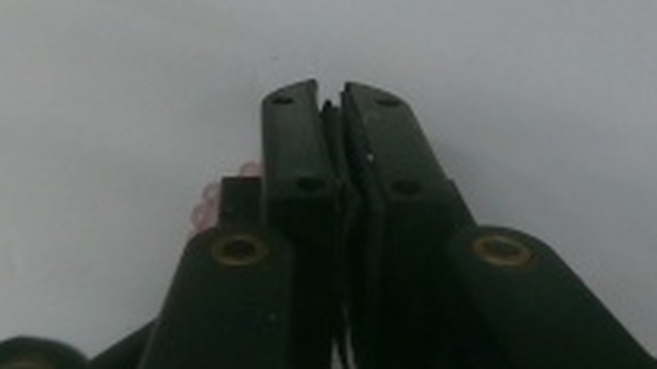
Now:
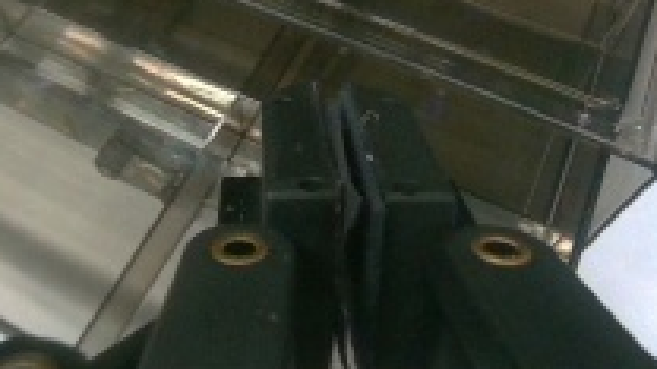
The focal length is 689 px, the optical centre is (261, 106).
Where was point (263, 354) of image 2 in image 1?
on the gripper
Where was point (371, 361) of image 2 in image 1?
on the gripper
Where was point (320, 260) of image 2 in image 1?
on the gripper
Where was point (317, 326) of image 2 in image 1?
on the gripper
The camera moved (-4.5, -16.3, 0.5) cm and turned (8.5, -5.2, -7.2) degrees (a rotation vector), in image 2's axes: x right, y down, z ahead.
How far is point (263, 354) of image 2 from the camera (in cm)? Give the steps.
In image 1: it moves with the camera, so can't triangulate
Depth ≈ 5.8 cm
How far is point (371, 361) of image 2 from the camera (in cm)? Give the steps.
In image 1: it moves with the camera, so can't triangulate
Depth ≈ 8.4 cm
